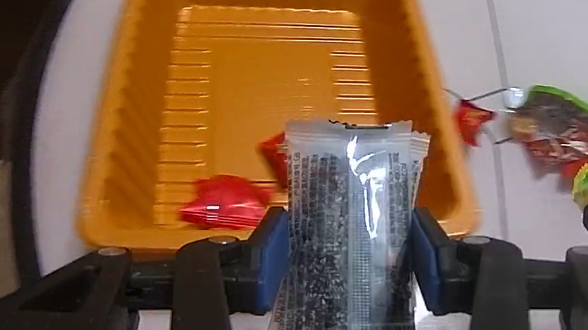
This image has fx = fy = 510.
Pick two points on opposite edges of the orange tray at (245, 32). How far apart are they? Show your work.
True size ~ 21.5 cm
Edges: (102, 96), (438, 72)
Size in the image = sqrt((438 - 102)**2 + (96 - 72)**2) = 337 px
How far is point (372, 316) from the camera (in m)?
0.135
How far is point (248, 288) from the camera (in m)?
0.099
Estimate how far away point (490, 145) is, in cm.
38.9
